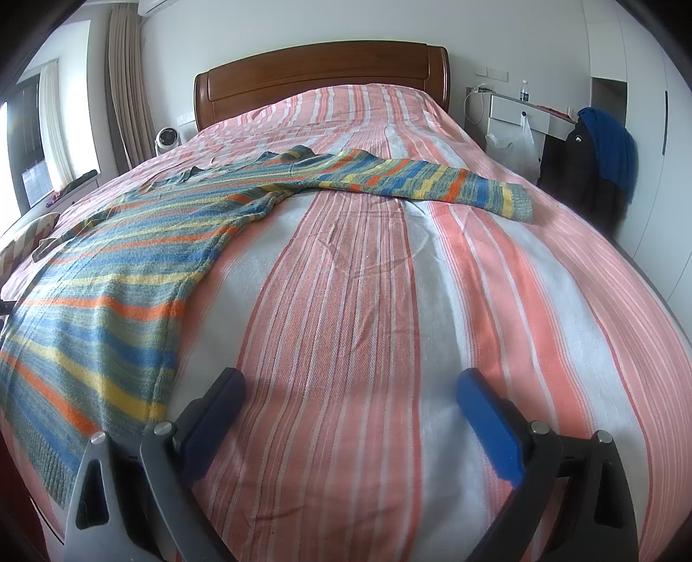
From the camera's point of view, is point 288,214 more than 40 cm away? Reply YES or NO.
NO
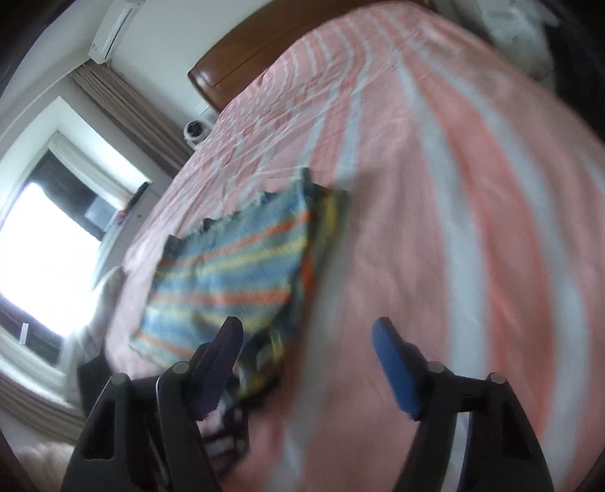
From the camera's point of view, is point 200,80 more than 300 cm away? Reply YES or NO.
NO
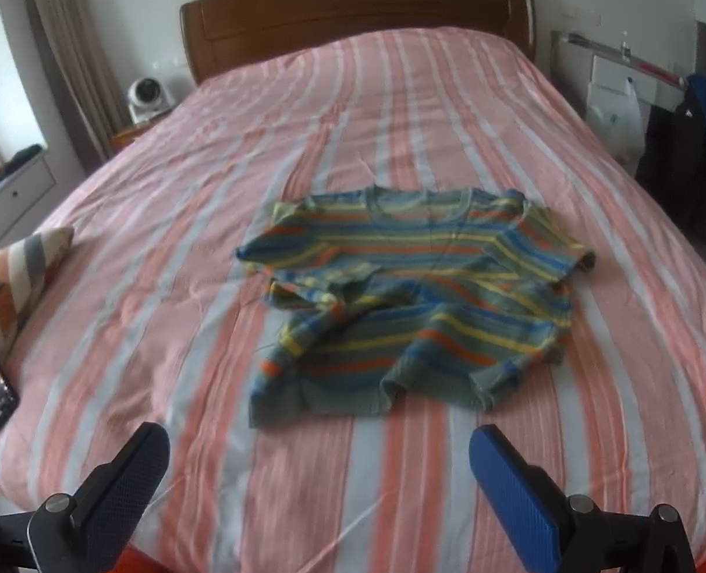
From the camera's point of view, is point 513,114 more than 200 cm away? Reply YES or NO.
NO
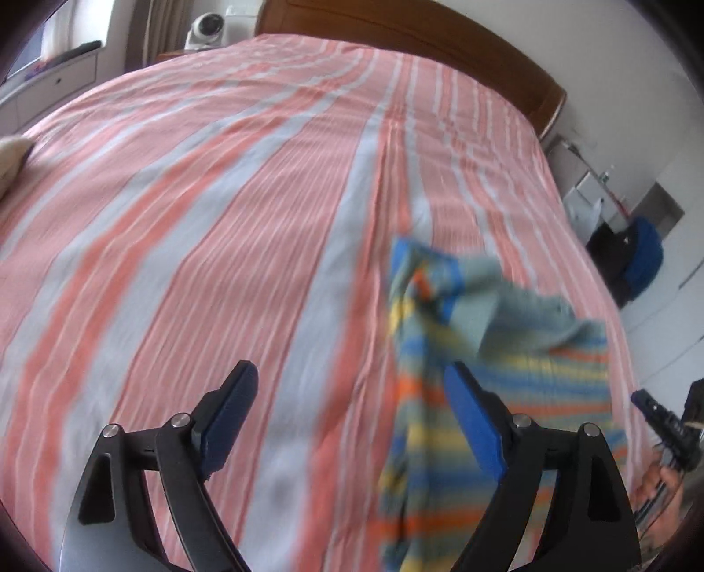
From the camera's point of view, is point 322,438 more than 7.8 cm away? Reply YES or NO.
YES
